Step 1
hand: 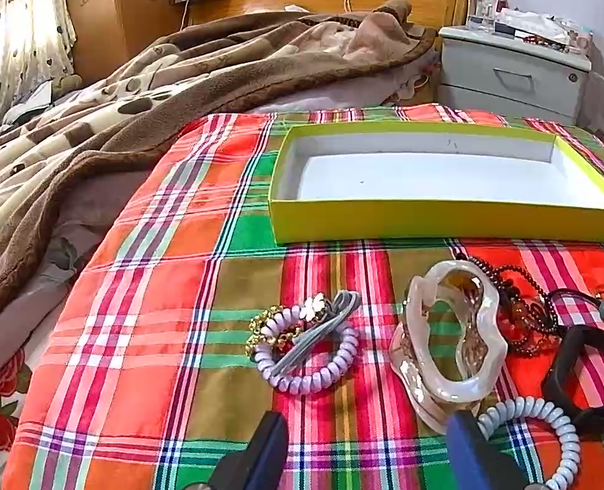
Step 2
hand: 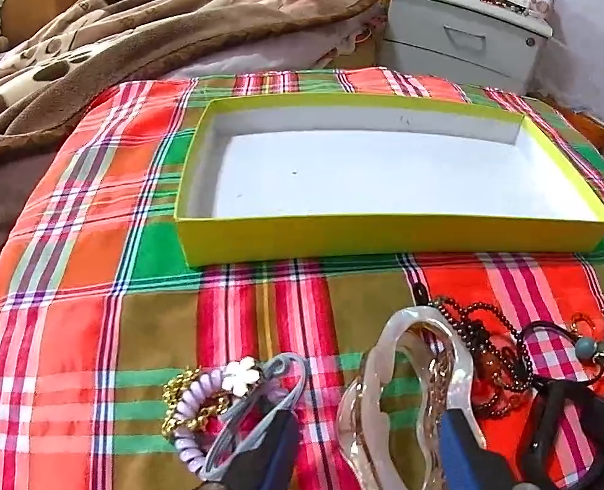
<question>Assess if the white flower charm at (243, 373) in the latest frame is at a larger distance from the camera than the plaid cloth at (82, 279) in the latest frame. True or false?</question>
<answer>false</answer>
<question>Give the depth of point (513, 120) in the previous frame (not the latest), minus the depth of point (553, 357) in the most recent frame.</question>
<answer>0.280 metres</answer>
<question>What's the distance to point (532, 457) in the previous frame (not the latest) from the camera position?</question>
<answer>about 0.125 metres</answer>
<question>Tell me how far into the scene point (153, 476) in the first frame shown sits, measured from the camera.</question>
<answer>about 0.141 metres</answer>
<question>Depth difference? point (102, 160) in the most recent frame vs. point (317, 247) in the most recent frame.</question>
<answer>about 0.083 metres</answer>
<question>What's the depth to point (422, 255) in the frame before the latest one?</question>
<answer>about 0.239 metres</answer>
